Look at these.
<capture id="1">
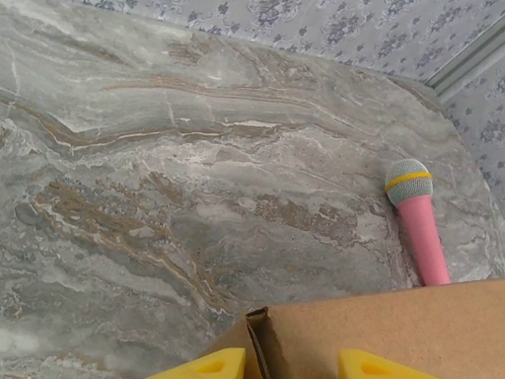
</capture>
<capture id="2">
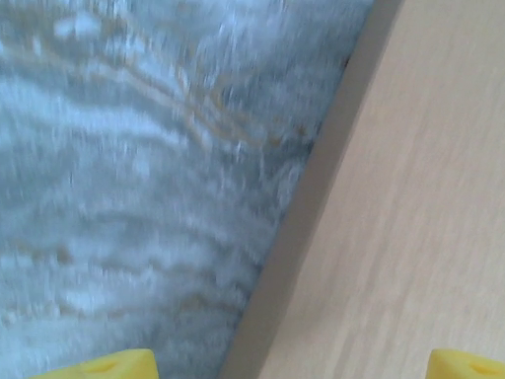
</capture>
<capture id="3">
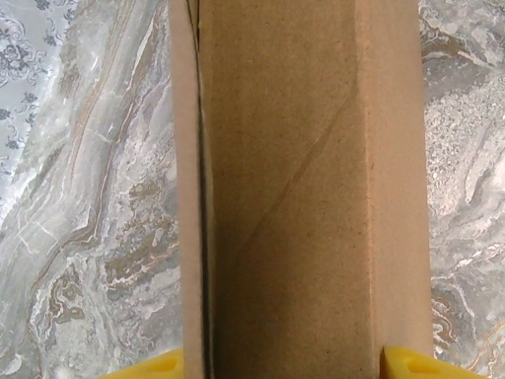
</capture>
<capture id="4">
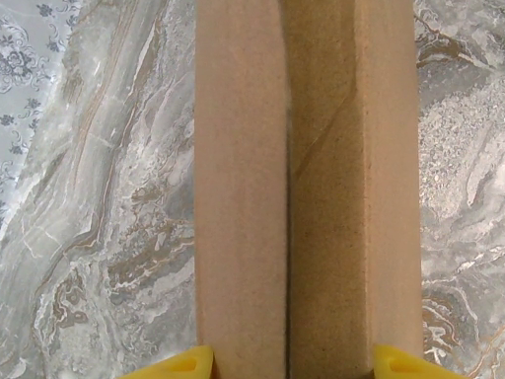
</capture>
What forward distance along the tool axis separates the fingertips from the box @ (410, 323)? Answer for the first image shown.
2.7 cm
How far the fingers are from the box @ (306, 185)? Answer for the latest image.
4.6 cm
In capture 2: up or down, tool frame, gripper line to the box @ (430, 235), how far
up by 1.0 cm
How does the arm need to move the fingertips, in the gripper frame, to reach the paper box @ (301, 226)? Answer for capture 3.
right by 0.2 cm / up by 3.6 cm / forward by 0.5 cm
